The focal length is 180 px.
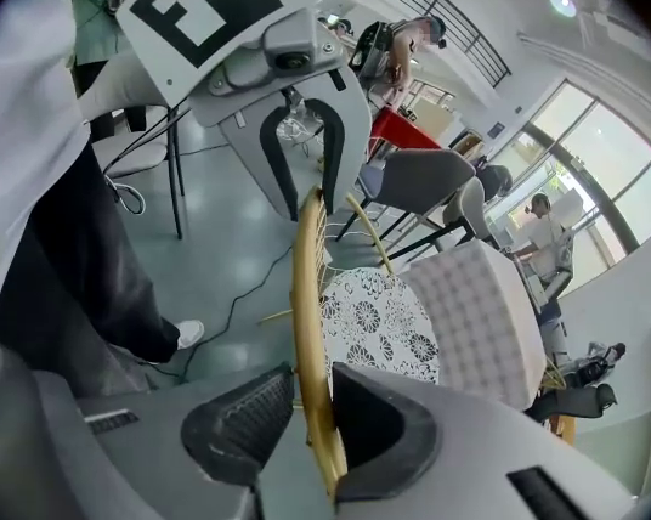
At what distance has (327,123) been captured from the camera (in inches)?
5.09

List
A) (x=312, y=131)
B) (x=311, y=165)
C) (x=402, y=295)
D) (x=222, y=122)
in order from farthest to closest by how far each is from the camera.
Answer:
(x=312, y=131) > (x=311, y=165) > (x=402, y=295) > (x=222, y=122)

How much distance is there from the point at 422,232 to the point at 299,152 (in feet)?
4.895

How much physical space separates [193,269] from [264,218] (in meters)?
0.503

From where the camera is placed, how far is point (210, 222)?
0.878 metres

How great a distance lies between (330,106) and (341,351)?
15.28 inches

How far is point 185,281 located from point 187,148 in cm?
112.5

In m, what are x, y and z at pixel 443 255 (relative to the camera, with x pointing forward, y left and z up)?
(0.723, -0.508, 0.024)

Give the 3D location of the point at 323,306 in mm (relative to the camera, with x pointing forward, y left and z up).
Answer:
(364, 3, -95)

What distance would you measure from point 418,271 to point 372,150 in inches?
42.18

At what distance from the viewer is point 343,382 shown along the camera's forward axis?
8.8cm

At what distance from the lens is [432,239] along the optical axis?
96.5 cm

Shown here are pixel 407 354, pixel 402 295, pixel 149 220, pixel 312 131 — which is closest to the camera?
pixel 407 354

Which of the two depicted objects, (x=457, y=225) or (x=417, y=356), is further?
(x=457, y=225)

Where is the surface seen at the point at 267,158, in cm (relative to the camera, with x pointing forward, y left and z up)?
(12.2, 4.1, 7.5)

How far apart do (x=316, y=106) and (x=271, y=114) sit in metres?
0.031

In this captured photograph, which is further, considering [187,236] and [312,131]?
[312,131]

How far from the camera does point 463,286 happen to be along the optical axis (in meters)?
0.628

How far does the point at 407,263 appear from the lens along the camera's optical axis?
1497 mm

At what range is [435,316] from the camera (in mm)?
707

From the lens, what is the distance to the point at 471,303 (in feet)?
1.917

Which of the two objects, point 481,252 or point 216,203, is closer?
point 481,252

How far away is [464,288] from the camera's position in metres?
0.621
